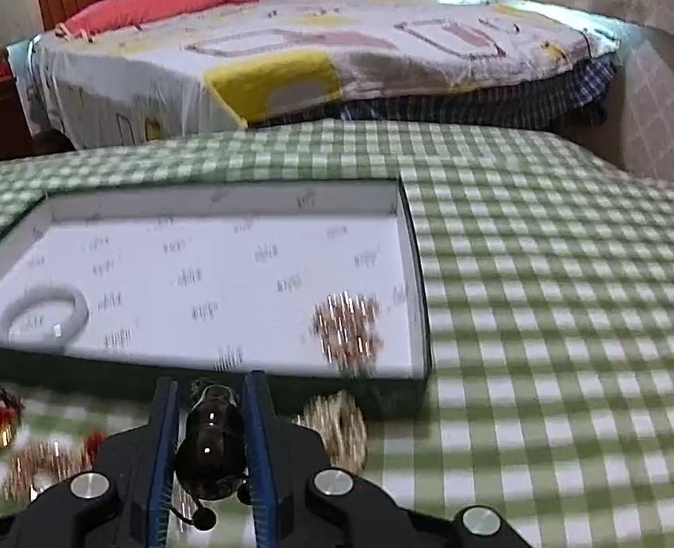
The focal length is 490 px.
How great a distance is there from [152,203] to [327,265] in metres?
0.173

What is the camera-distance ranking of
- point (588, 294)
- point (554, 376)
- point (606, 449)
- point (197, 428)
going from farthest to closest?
point (588, 294) → point (554, 376) → point (606, 449) → point (197, 428)

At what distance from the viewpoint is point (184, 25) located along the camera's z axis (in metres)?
1.357

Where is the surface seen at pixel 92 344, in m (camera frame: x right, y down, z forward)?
(-0.152, 0.045, 0.274)

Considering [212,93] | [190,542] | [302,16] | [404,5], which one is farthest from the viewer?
[404,5]

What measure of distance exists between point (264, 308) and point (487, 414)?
152 mm

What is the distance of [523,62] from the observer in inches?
41.24

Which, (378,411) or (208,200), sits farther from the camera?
(208,200)

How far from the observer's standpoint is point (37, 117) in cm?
204.9

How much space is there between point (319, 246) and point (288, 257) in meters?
0.027

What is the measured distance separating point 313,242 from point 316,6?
56.26 inches

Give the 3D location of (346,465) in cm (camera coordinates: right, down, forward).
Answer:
(0.7, 8.4, 20.4)

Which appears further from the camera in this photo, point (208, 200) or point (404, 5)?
point (404, 5)

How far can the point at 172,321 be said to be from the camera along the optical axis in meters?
0.294

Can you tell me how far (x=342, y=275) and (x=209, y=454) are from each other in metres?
0.240

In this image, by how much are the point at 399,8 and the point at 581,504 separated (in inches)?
59.46

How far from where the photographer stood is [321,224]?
0.389 metres

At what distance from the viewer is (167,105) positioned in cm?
71.4

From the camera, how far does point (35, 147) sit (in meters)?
2.026

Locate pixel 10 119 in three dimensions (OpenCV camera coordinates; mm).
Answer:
(-1446, -731, 1763)

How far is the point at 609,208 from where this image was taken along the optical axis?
41.6cm

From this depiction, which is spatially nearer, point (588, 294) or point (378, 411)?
point (378, 411)

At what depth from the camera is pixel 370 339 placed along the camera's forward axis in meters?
0.270
